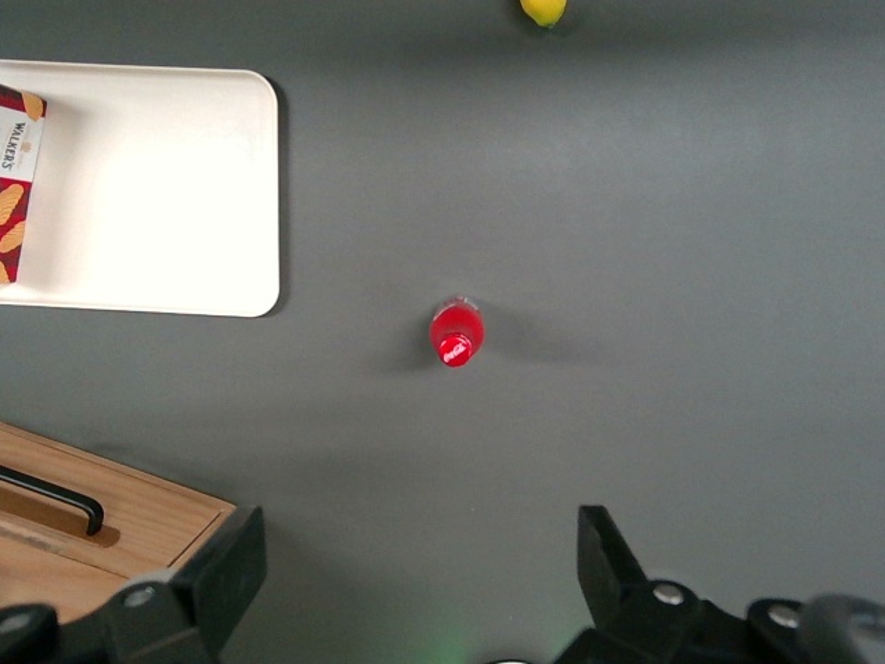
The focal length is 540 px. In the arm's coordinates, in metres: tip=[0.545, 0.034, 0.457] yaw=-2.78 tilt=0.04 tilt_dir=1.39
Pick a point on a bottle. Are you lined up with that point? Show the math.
Bottle: at (457, 334)
Going straight down, the gripper lands at: (447, 332)
Gap right in the image ≈ 0.008 m
Gap up in the image ≈ -0.001 m
Image right, in the arm's axes = (cos(yaw), sin(yaw)) = (cos(-2.78), sin(-2.78)) = (-0.935, -0.354)
Image up, in the arm's axes = (-sin(yaw), cos(yaw)) = (0.354, -0.935)
Move = gap right × image right + gap up × image up = 0.008 × (-0.935, -0.354) + (-0.001) × (0.354, -0.935) = (-0.008, -0.002) m
Goal = tip + move = (0.545, 0.034) + (-0.008, -0.002) = (0.537, 0.032) m
Length of the move = √((-0.008)² + (-0.002)²) = 0.008 m
Lined up (within 0.02 m)? 0.008 < 0.02, so yes
